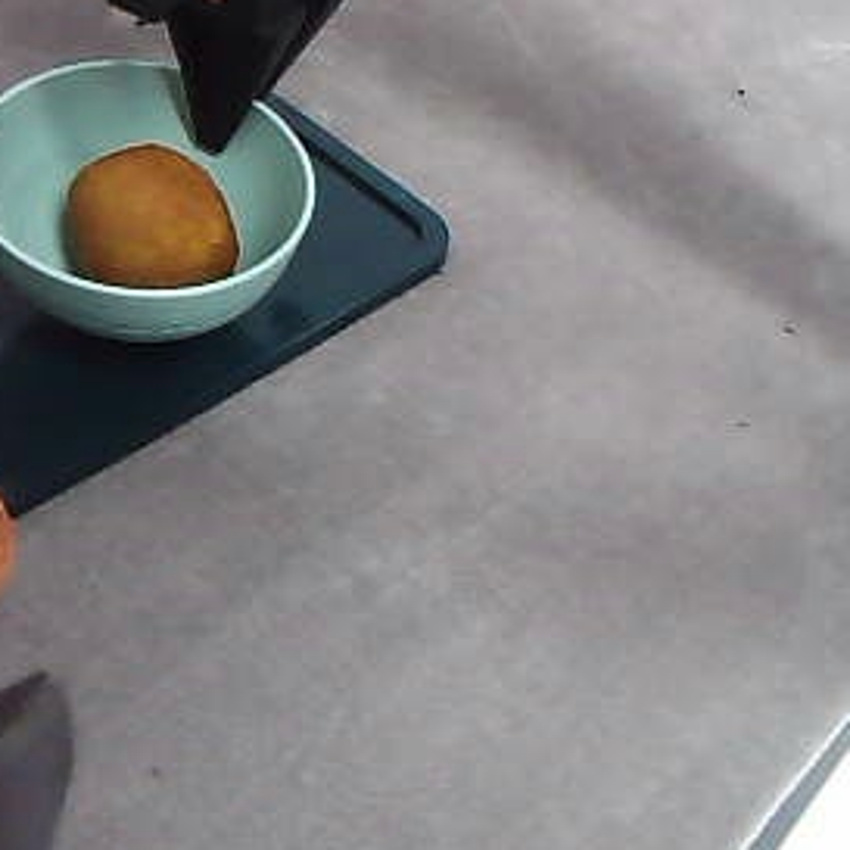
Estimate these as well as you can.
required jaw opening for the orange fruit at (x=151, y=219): 6.0 cm.
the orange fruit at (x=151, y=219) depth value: 52.5 cm.
